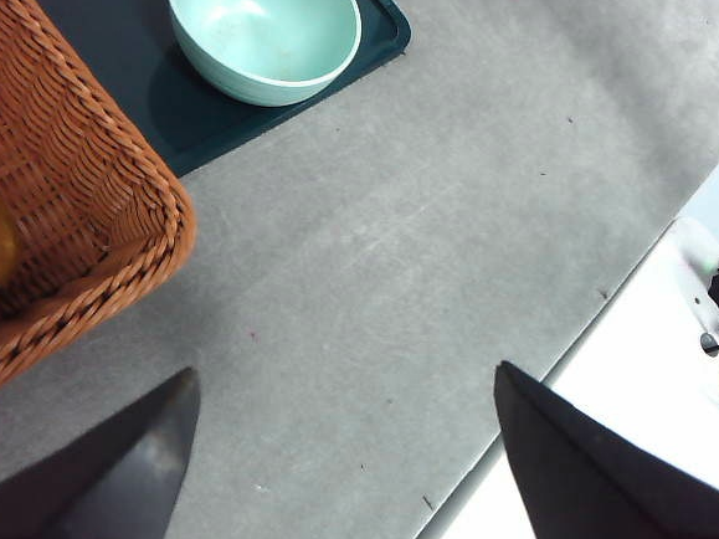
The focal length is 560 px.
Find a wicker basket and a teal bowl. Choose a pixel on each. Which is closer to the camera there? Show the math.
Wicker basket: at (104, 216), depth ≈ 29.8 cm
Teal bowl: at (267, 21), depth ≈ 40.1 cm
Comparison: 29.8 < 40.1
Closer: wicker basket
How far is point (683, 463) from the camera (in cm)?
41.1
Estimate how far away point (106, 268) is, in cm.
27.5
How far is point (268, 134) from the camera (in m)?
0.381
